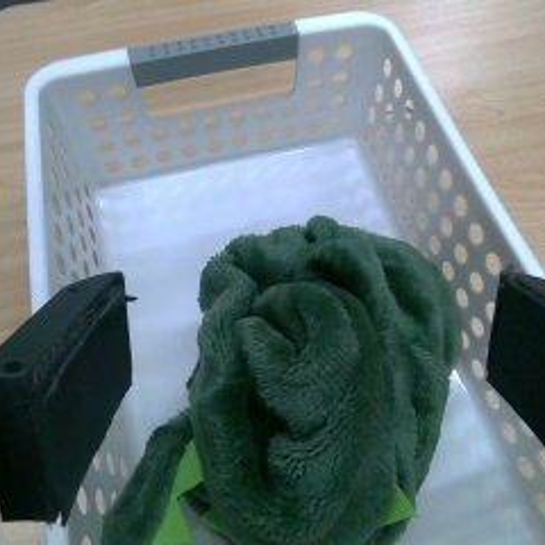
### Taking x to grow rightward, would the offset dx = x_centre - x_object for the basket at (62, 205) be positive or negative?
Positive.

### Suppose a robot must pull the bright green tag at (187, 478), not push it, so it lines up with the image centre. Which side of the bright green tag at (187, 478) should the gripper hold, left or right?
Right.

### Assuming grippers parked at each side edge of the image and the closer one picks things up, will the right gripper pick up the bright green tag at (187, 478)?
No.

